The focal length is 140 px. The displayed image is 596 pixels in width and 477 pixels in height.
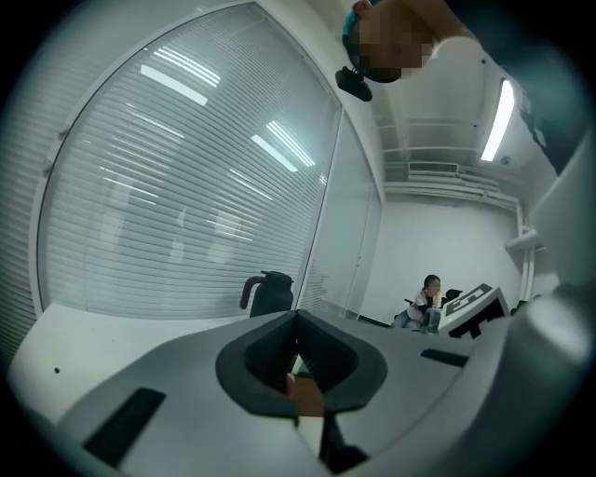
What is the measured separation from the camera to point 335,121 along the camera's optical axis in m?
0.90

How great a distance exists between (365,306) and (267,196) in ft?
8.44

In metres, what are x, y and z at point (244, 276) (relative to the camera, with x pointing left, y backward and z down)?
(0.218, -0.533, 0.153)

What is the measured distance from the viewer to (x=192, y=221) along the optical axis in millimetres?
369

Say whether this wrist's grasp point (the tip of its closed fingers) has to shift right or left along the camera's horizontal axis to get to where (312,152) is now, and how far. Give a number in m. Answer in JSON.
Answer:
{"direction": "right", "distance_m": 0.072}

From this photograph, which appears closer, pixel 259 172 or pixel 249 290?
pixel 249 290

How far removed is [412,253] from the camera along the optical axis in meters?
2.12

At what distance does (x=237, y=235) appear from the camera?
0.49 meters

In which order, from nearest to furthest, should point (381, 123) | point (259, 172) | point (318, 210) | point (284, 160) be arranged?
point (259, 172) → point (284, 160) → point (318, 210) → point (381, 123)

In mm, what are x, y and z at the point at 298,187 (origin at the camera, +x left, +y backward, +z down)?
(1, -692, -257)

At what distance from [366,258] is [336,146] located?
1573mm

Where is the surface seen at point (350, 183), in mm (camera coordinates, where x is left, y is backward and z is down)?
(-471, -1185, -501)

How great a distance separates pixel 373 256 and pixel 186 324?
8.754 feet

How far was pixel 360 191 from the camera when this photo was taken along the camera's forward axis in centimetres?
142.2

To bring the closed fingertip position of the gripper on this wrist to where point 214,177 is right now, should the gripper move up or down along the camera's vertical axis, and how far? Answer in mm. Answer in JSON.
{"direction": "up", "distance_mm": 251}

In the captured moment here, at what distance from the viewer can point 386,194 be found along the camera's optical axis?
2631 millimetres

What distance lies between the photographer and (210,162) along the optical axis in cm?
37.8

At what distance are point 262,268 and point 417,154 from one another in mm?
3335

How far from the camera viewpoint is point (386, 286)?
7.192 ft

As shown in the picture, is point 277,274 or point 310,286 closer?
point 277,274

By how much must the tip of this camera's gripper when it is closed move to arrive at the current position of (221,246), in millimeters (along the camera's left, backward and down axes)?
(276, -341, -25)

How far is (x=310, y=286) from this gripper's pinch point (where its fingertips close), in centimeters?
81.6

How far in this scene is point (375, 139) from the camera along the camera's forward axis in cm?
181.9

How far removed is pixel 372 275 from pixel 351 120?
2.38m

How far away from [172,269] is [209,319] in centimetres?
23.2

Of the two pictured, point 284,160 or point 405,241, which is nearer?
point 284,160

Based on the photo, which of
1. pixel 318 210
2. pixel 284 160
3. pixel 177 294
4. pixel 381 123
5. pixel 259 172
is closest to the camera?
pixel 177 294
